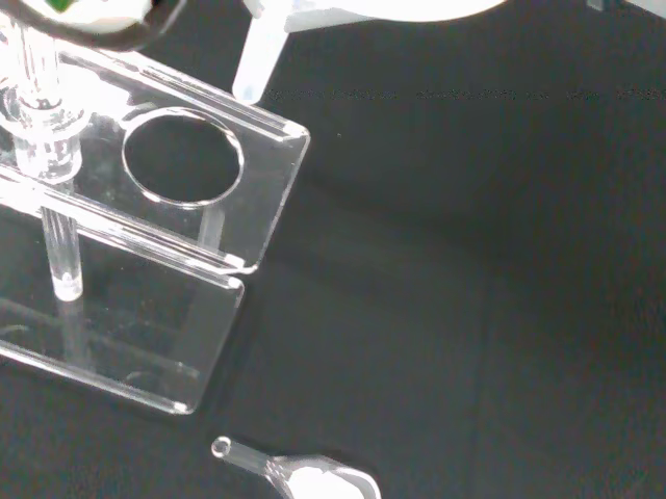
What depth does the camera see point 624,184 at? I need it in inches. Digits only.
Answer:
23.7
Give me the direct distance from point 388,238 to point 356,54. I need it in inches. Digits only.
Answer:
7.4
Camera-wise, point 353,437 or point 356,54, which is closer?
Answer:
point 353,437
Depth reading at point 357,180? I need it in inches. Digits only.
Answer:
20.0
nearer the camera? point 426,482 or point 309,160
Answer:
point 426,482
